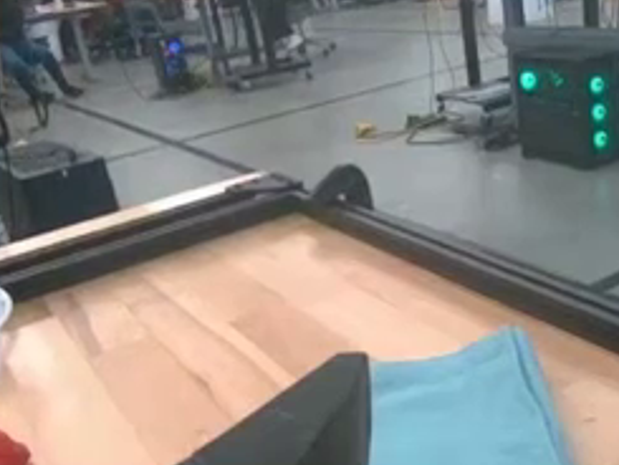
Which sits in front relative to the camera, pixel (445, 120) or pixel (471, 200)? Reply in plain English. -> Pixel (471, 200) is nearer the lens.
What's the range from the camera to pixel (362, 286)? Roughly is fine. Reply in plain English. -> Roughly 0.6 m.
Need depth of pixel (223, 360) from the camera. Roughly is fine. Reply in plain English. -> Roughly 0.6 m.
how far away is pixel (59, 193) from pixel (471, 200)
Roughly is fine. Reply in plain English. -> 1.6 m or so.
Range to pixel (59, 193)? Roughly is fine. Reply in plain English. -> 2.6 m from the camera.
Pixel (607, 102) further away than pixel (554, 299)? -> Yes.
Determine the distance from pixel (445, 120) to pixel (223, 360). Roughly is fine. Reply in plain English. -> Just about 3.8 m.
